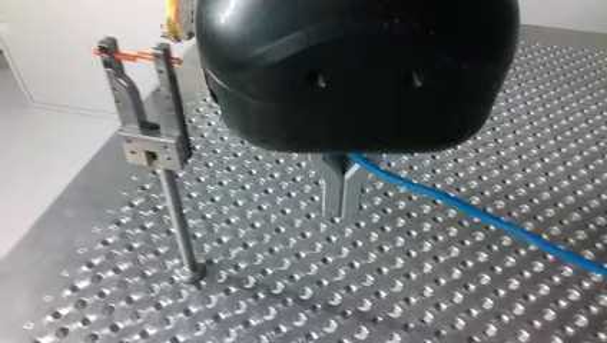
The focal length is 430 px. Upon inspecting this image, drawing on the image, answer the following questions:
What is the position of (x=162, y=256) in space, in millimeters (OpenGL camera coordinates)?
(-105, -52, -314)

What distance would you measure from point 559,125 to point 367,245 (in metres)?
0.270

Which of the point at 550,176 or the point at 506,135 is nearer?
the point at 550,176

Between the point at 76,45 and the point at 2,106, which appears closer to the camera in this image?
the point at 76,45

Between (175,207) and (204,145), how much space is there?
0.525ft

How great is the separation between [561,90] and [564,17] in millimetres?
692

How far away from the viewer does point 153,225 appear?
335 mm

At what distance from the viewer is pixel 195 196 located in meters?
0.360

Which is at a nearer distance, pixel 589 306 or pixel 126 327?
pixel 126 327

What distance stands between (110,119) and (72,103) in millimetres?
148

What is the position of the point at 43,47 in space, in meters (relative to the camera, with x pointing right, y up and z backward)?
(-0.854, 0.443, -1.406)

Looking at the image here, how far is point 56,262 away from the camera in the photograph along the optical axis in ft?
1.007

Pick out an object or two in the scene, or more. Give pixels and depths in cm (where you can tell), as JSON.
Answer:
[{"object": "blue cable", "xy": [486, 217]}, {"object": "clip post", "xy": [146, 135], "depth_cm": 21.4}]

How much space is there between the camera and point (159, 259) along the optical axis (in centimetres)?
31.2

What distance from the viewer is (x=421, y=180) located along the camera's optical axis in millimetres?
383

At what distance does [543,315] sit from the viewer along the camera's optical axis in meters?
0.291

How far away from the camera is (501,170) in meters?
0.396

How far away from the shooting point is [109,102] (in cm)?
150.5
